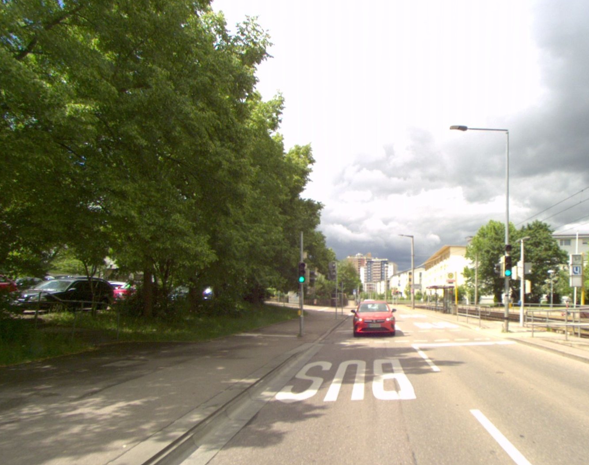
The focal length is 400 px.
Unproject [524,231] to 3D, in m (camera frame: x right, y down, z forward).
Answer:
(31.73, -0.53, 51.18)

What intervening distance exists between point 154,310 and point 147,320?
890 mm

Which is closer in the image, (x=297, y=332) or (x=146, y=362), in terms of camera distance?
(x=146, y=362)

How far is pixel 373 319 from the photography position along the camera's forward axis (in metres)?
16.2

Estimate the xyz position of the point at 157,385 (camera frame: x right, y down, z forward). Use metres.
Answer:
(-2.36, 2.73, 7.34)

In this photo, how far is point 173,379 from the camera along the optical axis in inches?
309

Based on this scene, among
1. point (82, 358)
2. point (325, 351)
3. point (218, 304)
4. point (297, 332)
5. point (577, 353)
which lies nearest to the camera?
point (577, 353)

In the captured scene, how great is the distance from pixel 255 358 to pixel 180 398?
419cm

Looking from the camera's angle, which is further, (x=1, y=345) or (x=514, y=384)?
(x=1, y=345)

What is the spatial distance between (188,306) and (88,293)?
392cm

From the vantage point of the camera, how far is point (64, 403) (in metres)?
6.29

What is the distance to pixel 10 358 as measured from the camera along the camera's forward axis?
1002cm

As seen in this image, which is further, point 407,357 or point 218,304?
point 218,304

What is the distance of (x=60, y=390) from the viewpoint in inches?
282

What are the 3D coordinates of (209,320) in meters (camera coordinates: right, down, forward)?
(-4.38, 4.83, 22.49)

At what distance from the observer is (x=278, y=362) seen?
9.48 m

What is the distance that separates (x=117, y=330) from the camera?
50.1 ft

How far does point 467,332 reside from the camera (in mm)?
17649

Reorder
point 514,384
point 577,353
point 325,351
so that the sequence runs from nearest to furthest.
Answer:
point 514,384 → point 577,353 → point 325,351

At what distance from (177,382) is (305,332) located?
11614mm

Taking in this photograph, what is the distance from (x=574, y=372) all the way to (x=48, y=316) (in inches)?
697

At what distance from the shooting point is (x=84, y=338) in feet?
43.4

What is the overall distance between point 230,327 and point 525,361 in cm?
1319
